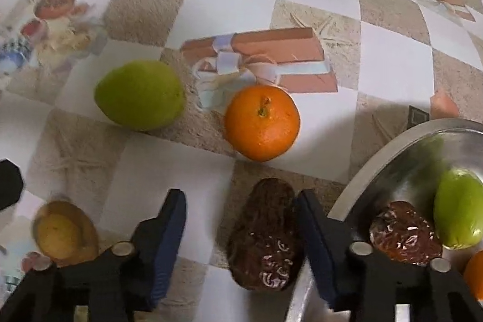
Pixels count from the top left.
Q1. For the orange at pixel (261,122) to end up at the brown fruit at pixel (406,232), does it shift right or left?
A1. right

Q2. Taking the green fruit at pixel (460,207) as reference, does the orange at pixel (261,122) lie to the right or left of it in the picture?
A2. left

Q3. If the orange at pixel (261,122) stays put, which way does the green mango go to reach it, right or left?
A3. right

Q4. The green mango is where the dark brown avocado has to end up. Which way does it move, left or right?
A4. left

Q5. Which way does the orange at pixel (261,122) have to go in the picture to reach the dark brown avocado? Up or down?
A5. down

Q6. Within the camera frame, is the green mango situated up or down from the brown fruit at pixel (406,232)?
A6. up

